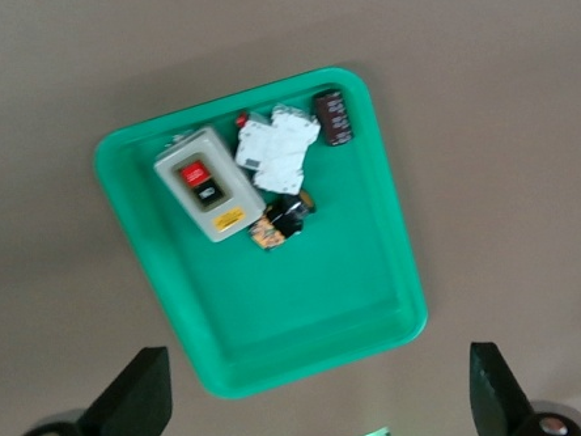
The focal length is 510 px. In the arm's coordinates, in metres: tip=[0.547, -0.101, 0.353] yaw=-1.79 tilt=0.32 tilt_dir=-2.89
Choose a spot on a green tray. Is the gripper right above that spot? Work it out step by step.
Green tray: pixel (262, 320)
Where the gripper would land: (288, 97)
Offset right in the picture ≈ -0.047 m
Offset up in the picture ≈ -0.258 m
Picture right, in the arm's axes = (cos(yaw), sin(yaw)) = (cos(-1.79), sin(-1.79)) = (-0.217, -0.976)
Picture up, in the arm's axes = (-sin(yaw), cos(yaw)) = (0.976, -0.217)
Move = offset right × picture right + offset up × picture up = -0.047 × (-0.217, -0.976) + (-0.258) × (0.976, -0.217) = (-0.242, 0.102) m
Goal = tip + move = (0.547, -0.101) + (-0.242, 0.102) = (0.305, 0.001) m
Distance to move = √((-0.242)² + 0.102²) = 0.263 m
Lined up (within 0.02 m)? 0.263 ≥ 0.02, so no
